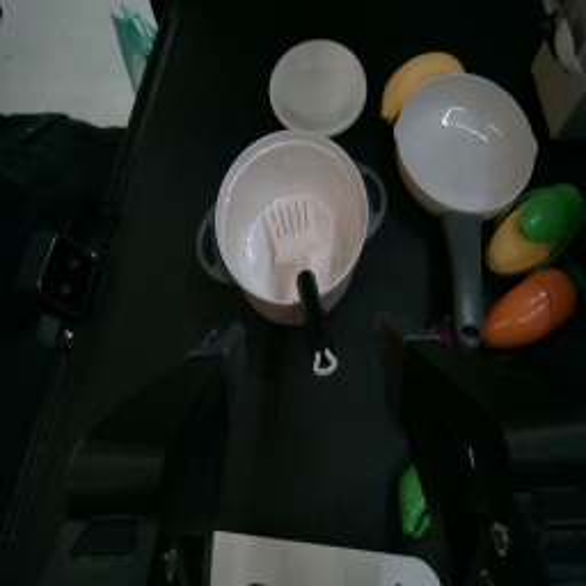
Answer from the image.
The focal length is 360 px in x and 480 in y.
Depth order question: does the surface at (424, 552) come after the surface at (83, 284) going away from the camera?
No.
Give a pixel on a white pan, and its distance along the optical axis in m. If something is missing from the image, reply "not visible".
(465, 143), 0.351 m
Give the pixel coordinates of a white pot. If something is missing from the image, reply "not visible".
(259, 184)
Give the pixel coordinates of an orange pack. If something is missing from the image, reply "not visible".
not visible
